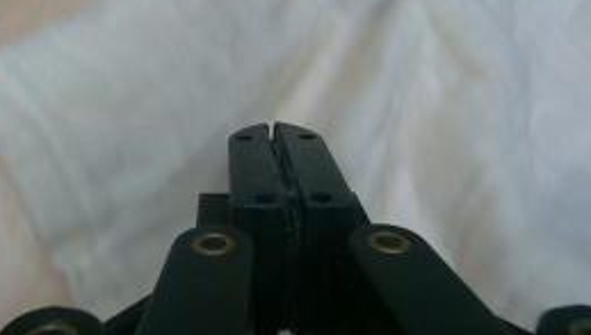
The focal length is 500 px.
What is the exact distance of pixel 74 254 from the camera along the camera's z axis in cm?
10.9

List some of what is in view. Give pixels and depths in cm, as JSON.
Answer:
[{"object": "cloth", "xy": [436, 71], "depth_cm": 14.4}]

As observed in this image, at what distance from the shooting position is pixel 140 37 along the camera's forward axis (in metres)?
0.13

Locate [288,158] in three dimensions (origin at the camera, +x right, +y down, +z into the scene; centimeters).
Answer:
(-0.2, -0.2, 9.9)

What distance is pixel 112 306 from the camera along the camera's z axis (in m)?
0.11

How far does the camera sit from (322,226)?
0.273 ft

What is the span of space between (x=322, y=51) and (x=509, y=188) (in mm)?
61

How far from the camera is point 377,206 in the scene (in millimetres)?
127

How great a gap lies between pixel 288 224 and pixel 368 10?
83mm

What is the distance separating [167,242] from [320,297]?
0.04 m

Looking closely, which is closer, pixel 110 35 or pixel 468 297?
pixel 468 297

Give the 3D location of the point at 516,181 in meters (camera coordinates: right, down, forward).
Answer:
(0.057, 0.004, 0.138)

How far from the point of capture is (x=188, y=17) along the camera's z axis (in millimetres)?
134

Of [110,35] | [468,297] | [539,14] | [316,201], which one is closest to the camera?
[468,297]

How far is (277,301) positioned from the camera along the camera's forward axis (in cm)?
8.5

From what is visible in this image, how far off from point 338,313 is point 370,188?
0.05 metres

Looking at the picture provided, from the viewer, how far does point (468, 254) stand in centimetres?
12.8

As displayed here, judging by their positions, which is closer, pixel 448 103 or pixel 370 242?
pixel 370 242
